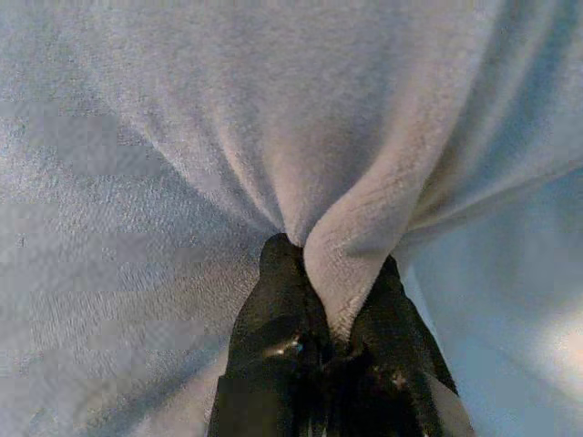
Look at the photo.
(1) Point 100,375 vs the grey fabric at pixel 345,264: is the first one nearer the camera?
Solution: No
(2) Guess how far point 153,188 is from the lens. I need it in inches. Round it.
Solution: The depth is 4 inches.
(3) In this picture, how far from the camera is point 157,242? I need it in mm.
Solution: Estimated at 95 millimetres.
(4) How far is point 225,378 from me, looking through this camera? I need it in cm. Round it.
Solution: It's roughly 6 centimetres from the lens.
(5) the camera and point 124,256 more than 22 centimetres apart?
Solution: No
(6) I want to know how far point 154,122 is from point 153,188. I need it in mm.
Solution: Roughly 17 millimetres in a straight line.
